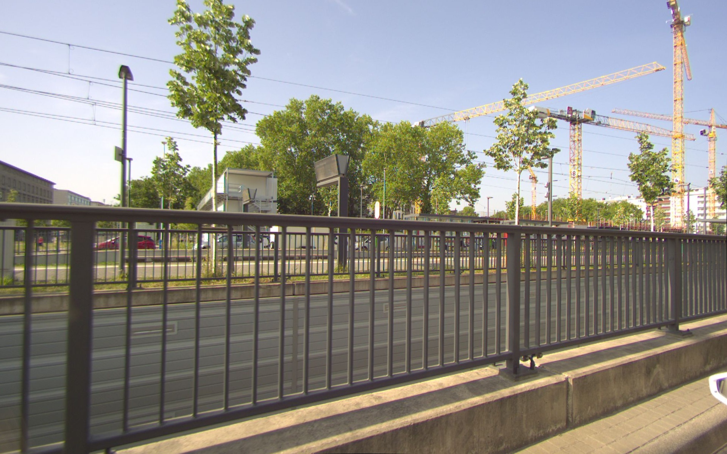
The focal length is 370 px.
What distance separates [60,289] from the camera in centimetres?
593

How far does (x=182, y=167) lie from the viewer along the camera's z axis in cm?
2180

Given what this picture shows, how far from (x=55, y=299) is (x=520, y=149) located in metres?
13.4

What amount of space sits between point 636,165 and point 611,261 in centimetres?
1865

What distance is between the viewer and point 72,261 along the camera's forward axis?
1508 centimetres

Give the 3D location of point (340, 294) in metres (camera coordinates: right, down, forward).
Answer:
(-0.56, 1.34, 8.07)

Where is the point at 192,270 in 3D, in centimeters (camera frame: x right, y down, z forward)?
(-382, 86, 818)

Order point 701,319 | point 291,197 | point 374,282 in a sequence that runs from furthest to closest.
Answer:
1. point 291,197
2. point 374,282
3. point 701,319

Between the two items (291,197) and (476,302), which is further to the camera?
(291,197)

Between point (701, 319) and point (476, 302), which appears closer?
point (701, 319)

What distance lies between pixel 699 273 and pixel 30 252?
20270 mm

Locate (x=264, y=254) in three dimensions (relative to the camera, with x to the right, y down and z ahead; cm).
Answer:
(-533, 127, 1957)

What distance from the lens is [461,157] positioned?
2161 inches

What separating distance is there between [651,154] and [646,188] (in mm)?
1610

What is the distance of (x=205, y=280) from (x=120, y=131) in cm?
380

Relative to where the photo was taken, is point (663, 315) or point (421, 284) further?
point (421, 284)

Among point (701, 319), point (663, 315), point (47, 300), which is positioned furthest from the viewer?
point (47, 300)

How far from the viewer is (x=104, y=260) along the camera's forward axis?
15.6 m

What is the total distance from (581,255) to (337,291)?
5.63 meters

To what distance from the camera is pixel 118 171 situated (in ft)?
27.1

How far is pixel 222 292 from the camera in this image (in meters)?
6.93

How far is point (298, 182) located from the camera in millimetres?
53839

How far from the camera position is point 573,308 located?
41.3ft
